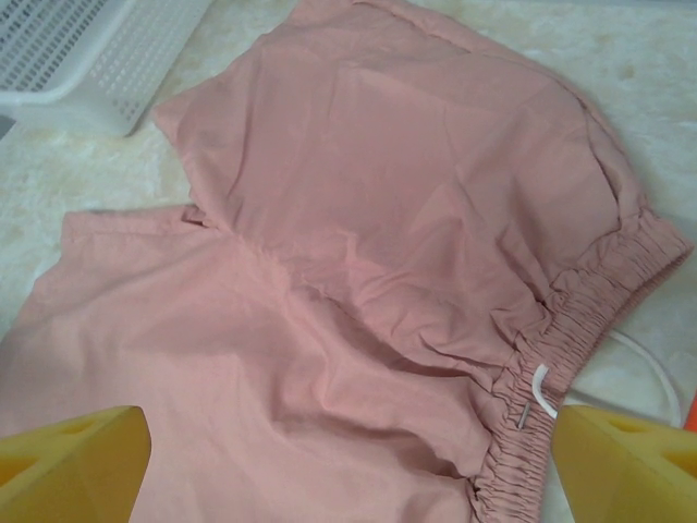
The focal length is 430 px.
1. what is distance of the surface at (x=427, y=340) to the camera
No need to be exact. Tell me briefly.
From where the picture was taken, the surface at (x=427, y=340) is about 12 in away.
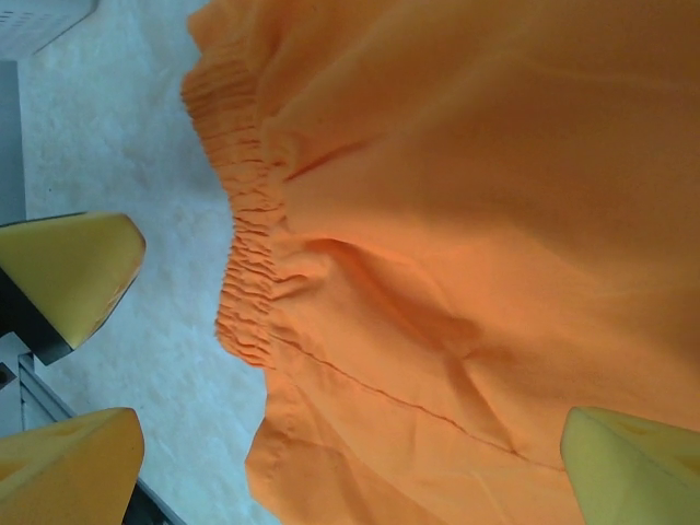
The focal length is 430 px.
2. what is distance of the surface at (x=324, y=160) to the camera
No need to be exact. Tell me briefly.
From where the picture was taken, the surface at (x=324, y=160) is about 7 in away.
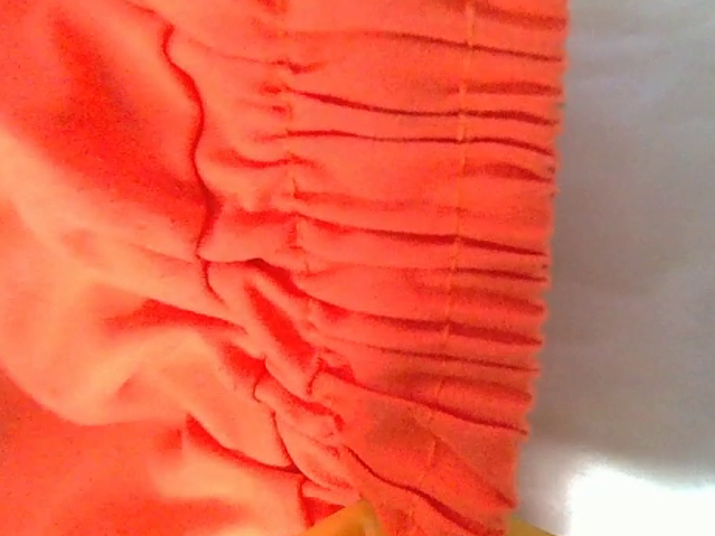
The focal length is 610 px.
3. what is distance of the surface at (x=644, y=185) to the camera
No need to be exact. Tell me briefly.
From where the picture was taken, the surface at (x=644, y=185) is about 4 in away.
